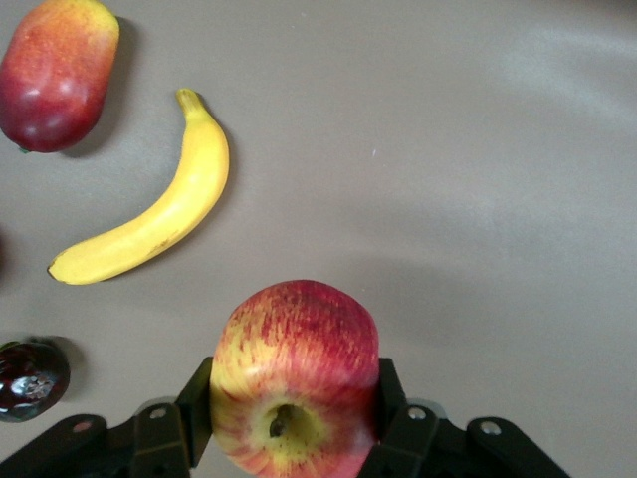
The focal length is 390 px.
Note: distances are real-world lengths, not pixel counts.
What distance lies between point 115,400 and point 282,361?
0.309m

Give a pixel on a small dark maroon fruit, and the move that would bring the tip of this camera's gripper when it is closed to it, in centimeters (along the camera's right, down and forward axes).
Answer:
[29,378], offset (-22.1, 4.5, 13.8)

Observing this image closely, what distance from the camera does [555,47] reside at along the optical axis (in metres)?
0.336

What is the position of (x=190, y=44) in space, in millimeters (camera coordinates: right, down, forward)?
(-109, -165, 318)

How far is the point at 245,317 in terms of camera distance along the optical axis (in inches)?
5.57

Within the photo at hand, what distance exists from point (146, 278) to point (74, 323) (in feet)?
0.255

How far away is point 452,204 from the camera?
34.9 cm

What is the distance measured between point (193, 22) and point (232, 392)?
309 millimetres

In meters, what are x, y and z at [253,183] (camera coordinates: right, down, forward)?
(-0.060, -0.052, 0.336)

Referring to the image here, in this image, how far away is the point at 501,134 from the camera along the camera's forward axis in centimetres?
34.4

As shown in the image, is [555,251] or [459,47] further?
[555,251]

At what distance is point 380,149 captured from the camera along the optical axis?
33.9 centimetres

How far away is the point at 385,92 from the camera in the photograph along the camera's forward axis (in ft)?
1.091

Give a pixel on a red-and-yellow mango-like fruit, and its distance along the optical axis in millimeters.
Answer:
(56,70), 268 millimeters

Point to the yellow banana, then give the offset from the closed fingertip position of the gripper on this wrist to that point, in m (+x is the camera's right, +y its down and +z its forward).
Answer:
(149,215), offset (-0.124, -0.084, 0.135)

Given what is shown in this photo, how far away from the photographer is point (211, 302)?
348 mm

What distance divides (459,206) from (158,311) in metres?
0.288

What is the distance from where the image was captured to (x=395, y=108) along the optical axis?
335mm

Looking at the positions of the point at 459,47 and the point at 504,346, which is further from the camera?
the point at 504,346

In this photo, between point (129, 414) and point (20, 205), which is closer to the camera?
point (20, 205)

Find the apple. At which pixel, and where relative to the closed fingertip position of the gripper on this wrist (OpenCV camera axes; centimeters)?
(295, 382), offset (0.2, -1.7, -4.0)
